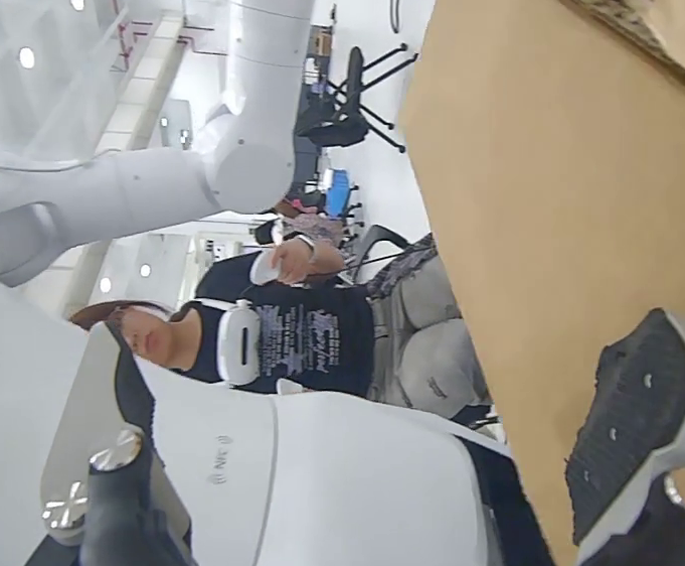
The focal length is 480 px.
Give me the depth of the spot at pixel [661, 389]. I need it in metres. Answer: It's 0.078 metres away.
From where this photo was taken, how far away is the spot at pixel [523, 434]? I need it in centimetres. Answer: The camera is 15.8 centimetres from the spot at pixel [523, 434].
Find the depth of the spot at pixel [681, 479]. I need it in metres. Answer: I'd say 0.067 metres.
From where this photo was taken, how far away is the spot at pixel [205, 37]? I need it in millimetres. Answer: That's 6133 millimetres.
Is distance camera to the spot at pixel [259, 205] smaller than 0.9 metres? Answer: Yes.
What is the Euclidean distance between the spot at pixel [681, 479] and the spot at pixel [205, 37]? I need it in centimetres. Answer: It comes to 702.2 centimetres.
